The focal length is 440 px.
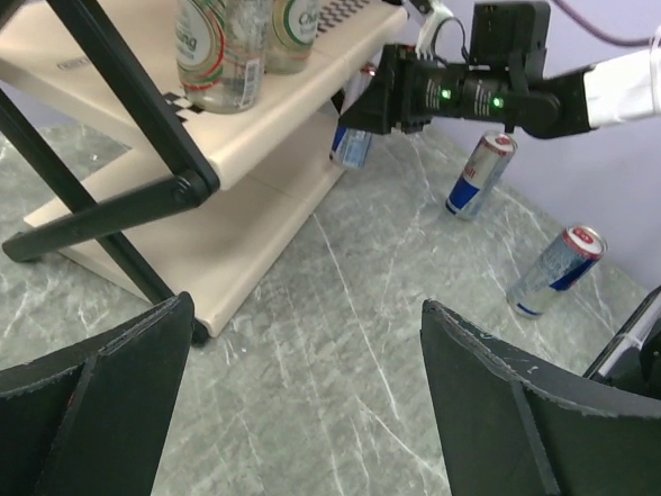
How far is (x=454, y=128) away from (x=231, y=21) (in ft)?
2.198

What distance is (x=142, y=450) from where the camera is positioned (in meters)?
0.109

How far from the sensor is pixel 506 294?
2.011 feet

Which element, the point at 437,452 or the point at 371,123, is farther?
the point at 371,123

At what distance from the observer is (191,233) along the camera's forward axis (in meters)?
0.518

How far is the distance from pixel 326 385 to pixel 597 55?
628 mm

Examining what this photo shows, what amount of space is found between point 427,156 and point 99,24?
64.6cm

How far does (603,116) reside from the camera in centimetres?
40.8

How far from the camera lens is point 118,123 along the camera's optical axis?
0.295 metres

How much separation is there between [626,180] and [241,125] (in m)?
0.644

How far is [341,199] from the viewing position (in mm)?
666

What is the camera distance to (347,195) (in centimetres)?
67.6

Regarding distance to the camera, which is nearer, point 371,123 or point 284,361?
point 284,361

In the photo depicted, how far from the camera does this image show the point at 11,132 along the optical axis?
347 millimetres

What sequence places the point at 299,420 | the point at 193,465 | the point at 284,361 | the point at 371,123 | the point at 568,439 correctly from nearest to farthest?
the point at 568,439
the point at 193,465
the point at 299,420
the point at 284,361
the point at 371,123

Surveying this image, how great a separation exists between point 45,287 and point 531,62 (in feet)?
1.799

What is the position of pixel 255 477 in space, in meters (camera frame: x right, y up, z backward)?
(-0.066, -0.202, -0.380)

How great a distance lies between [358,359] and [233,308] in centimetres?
14.8

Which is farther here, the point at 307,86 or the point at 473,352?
the point at 307,86

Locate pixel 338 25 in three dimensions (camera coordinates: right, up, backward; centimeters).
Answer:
(1.0, 26.1, -51.8)

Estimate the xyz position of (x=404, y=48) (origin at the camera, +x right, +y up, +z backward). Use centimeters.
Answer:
(8.2, 22.2, -49.5)

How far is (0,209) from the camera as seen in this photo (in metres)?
0.504

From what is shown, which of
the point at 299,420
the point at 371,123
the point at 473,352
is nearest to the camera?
the point at 473,352
